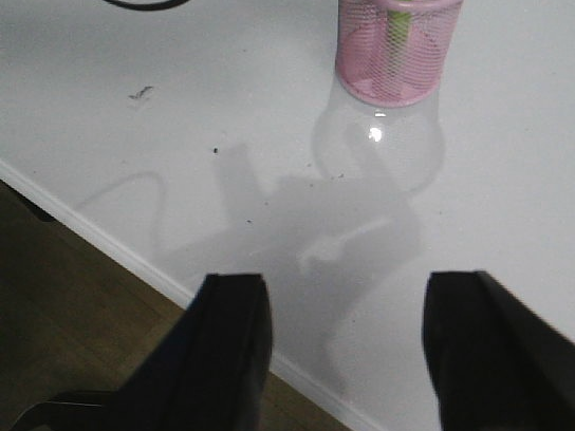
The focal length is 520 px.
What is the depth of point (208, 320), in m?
0.10
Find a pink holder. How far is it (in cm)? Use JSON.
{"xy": [393, 41], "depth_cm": 31.7}
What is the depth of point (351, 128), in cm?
36.7
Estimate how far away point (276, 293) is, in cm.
30.8
